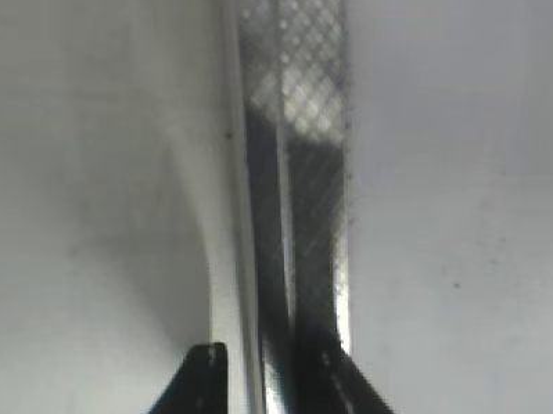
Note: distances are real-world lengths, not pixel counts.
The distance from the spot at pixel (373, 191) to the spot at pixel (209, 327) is 1.3 in.
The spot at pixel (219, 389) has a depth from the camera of 4.0 in.
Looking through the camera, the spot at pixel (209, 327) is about 4.2 in away.
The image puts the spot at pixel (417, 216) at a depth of 4.3 in.
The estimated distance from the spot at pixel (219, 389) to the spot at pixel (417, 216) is 1.6 in.
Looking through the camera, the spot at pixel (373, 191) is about 4.2 in away.
